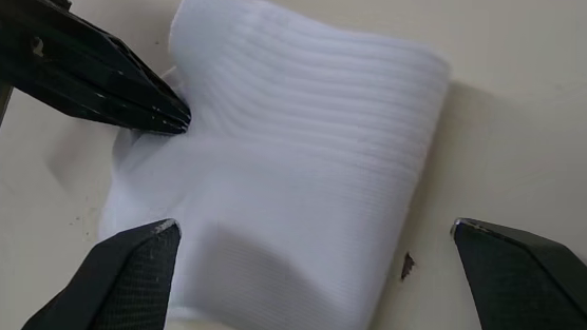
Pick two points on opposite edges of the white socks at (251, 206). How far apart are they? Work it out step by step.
Real size ≈ 9.2 cm
Opposite edges: (214, 319), (313, 20)
Size in the image = sqrt((313 - 214)^2 + (319 - 20)^2) = 315 px
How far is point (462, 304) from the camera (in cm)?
9.7
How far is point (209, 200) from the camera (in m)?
0.130
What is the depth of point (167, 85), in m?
0.153
